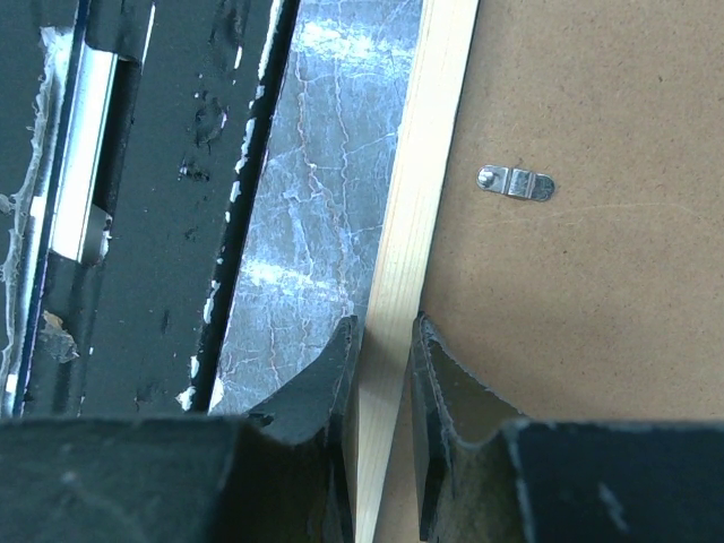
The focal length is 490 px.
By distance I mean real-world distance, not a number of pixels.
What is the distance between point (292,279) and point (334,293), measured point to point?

Approximately 1.5 centimetres.

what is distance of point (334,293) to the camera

It's about 16.4 centimetres away.

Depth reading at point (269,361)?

Looks like 17.0 centimetres.

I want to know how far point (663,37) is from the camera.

That's 13.2 centimetres.

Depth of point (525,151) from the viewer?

Its depth is about 14.1 centimetres.

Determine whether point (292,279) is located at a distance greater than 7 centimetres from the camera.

yes

